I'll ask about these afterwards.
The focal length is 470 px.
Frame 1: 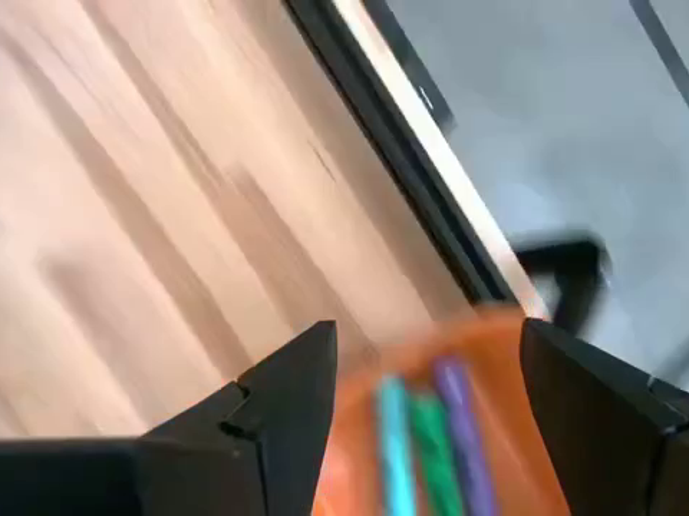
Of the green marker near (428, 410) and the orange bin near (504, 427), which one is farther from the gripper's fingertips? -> The orange bin.
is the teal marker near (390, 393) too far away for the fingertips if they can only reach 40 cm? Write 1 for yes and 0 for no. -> 0
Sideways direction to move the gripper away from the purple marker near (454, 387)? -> Left.
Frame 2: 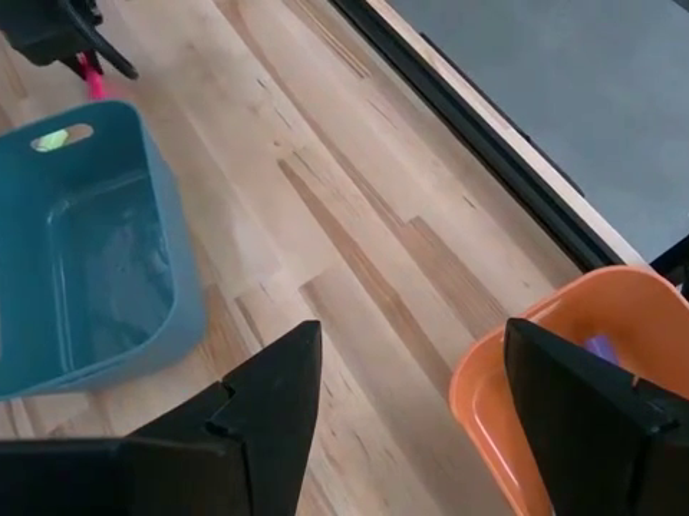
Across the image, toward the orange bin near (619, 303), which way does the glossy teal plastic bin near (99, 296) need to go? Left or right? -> Right.
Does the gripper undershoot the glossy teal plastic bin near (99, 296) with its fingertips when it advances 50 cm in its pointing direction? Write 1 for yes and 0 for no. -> 0
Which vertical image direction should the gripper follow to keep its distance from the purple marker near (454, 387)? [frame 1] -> Up.
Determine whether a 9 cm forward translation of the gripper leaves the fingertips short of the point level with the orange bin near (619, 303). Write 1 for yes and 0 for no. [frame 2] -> 1
